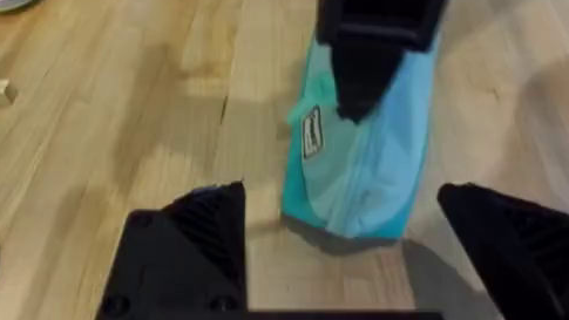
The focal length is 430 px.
Input: Range to the spot at pixel 59,25?
Output: 41.2 cm.
Input: Taking depth into account, what's the distance between the spot at pixel 280,160 and the spot at pixel 503,233?
Output: 18.7 cm.
Input: How much farther into the scene does the spot at pixel 280,160 lie than the spot at pixel 414,263?
Output: 4.6 cm.
Input: I'd like the distance from the camera to the spot at pixel 408,175.
Output: 22.5 cm.
Input: Which is nearer in depth, the spot at pixel 311,189 or the spot at pixel 503,233?
Output: The spot at pixel 503,233.
Input: Camera distance of the spot at pixel 508,84?
Output: 35.0 cm.
